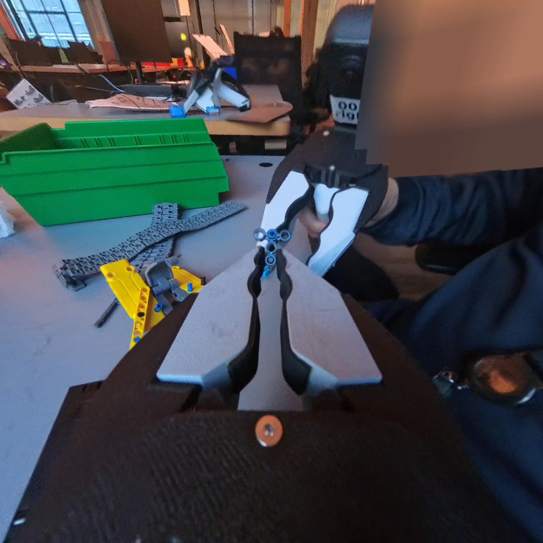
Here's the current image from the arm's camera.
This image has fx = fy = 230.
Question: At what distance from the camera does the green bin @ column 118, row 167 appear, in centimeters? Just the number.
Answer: 31.2

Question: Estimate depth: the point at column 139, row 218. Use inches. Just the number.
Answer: 14.3

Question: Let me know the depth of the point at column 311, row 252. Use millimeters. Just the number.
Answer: 304

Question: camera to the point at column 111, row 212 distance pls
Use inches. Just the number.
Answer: 13.9

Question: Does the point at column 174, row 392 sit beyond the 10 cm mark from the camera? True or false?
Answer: False

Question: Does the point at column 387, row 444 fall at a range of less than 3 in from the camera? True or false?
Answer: True

